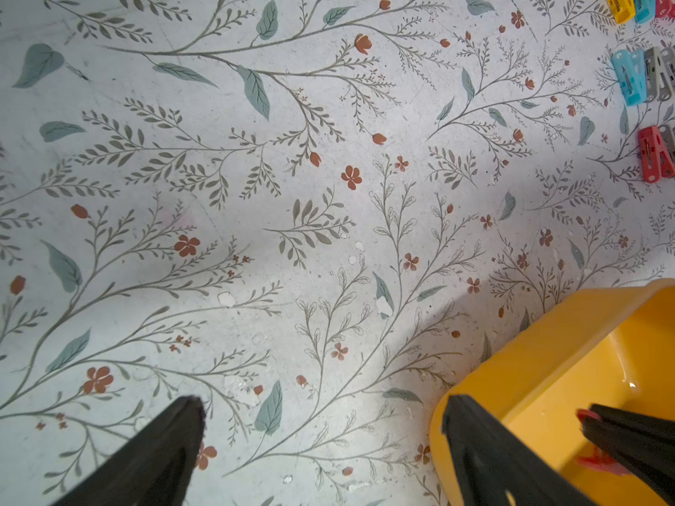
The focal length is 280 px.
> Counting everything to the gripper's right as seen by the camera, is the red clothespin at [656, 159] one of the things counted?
Yes
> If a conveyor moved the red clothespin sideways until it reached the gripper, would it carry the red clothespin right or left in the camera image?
Left
